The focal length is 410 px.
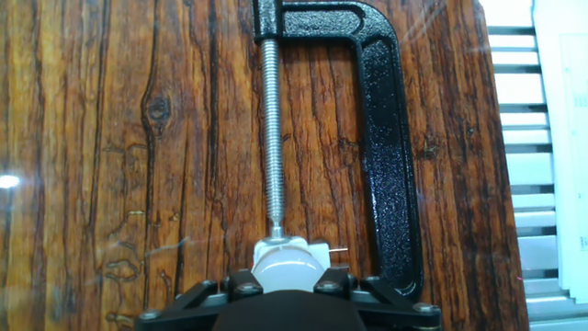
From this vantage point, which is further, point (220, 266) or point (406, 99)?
point (406, 99)

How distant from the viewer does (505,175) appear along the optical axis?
396mm

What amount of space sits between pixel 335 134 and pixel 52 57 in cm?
25.6

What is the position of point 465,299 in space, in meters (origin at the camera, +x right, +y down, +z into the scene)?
(0.152, 0.124, 0.377)

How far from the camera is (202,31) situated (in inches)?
14.89

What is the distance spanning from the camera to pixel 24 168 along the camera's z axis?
1.133ft

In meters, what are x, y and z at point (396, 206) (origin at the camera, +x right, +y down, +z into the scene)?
(0.088, 0.040, 0.367)

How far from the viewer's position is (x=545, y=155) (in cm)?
40.4

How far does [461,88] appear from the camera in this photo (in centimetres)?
40.1

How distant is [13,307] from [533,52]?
521mm

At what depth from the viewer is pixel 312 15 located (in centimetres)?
37.5

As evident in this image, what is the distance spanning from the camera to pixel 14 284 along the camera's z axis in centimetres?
33.4

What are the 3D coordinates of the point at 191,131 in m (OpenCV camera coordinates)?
(-0.093, -0.027, 0.366)

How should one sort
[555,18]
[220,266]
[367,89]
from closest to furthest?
[220,266] → [367,89] → [555,18]

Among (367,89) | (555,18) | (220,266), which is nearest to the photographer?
(220,266)

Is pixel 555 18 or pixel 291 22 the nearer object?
pixel 291 22

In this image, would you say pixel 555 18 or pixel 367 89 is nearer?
pixel 367 89

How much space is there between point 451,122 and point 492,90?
0.180ft

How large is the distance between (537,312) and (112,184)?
398 mm

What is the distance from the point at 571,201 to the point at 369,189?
20.3cm

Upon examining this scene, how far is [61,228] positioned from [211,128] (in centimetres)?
14.8

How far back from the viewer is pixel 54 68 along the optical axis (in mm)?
358

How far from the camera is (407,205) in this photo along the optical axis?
14.50 inches
